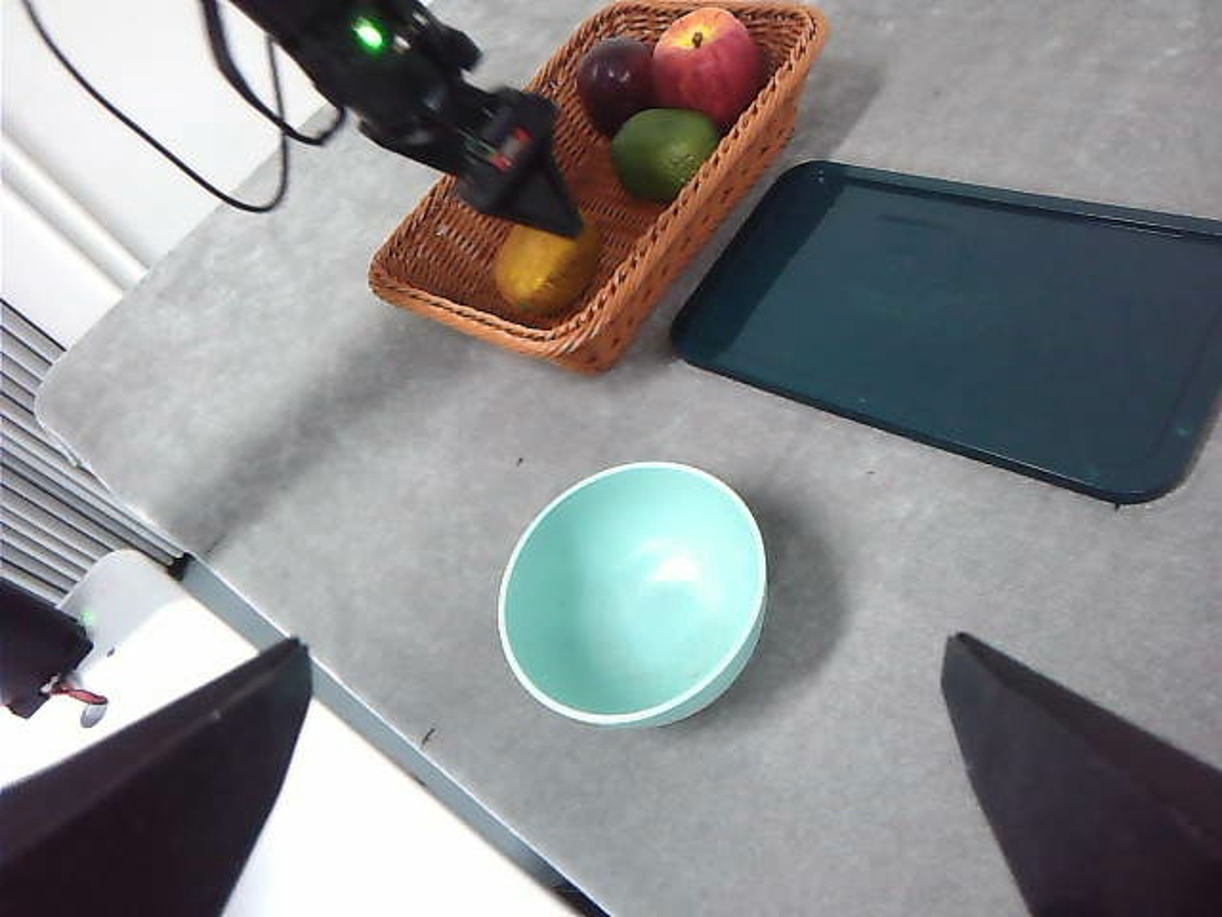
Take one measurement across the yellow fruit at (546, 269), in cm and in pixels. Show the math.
Physical span ≈ 6.4 cm
Edge pixels: (491, 276), (595, 264)
Span in the image = √((595 − 491)² + (276 − 264)²) = 105 px
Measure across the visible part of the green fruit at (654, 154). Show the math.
Physical span ≈ 5.8 cm
Edge pixels: (627, 188), (690, 111)
Span in the image = √((690 − 627)² + (188 − 111)²) = 99 px
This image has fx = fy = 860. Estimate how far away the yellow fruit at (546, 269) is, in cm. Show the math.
Depth = focal length × physical span ÷ span in the image = 860 × 6.4 ÷ 105 = 52.4 cm
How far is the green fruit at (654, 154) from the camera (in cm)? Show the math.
Depth = focal length × physical span ÷ span in the image = 860 × 5.8 ÷ 99 = 50.4 cm
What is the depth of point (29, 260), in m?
1.265
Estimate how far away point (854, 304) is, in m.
0.470
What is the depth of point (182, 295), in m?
0.724
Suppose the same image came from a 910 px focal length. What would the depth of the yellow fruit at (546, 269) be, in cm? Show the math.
Depth = focal length × physical span ÷ span in the image = 910 × 6.4 ÷ 105 = 55.5 cm
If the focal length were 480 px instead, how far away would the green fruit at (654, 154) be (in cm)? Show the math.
Depth = focal length × physical span ÷ span in the image = 480 × 5.8 ÷ 99 = 28.1 cm
